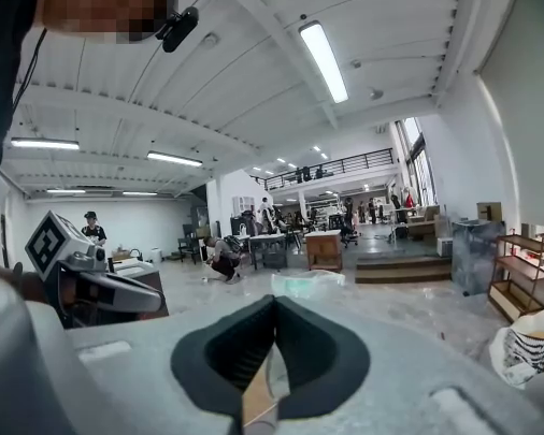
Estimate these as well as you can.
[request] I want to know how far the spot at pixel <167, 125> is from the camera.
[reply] roughly 2.0 meters
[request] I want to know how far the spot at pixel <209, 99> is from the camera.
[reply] roughly 1.9 meters
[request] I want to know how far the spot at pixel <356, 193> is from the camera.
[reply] roughly 4.8 meters
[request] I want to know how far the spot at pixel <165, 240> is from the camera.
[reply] roughly 5.0 meters
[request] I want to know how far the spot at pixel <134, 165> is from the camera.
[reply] roughly 2.9 meters
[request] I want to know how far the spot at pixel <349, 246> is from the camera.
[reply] roughly 3.5 meters
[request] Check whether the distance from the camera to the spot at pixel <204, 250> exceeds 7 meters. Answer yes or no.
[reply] no
